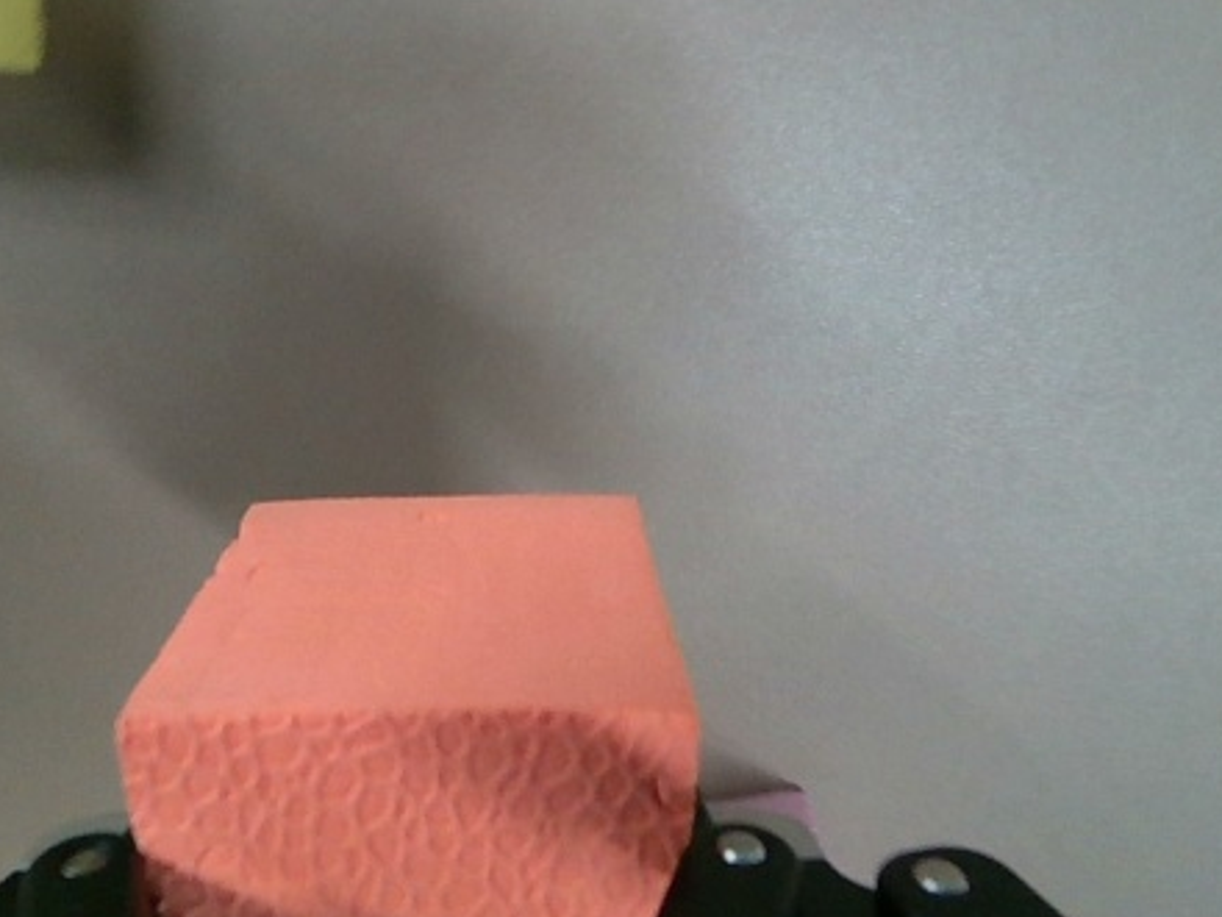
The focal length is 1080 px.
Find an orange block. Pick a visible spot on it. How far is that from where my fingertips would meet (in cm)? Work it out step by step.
Where the fingertips would meet: pixel (441, 743), depth ≈ 16.4 cm
Orange block: pixel (409, 734), depth ≈ 11.4 cm
Forward = object depth − fingertip depth = 11.4 − 16.4 = -5.0 cm
Right of the fingertips ≈ 0.0 cm
Down from the fingertips ≈ -1.9 cm
Straight-line distance = √(forward² + right² + down²) = √((-5.0)² + 0.0² + (-1.9)²) = 5.3 cm
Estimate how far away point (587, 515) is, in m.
0.17
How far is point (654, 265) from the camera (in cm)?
24.6
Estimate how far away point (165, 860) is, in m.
0.12
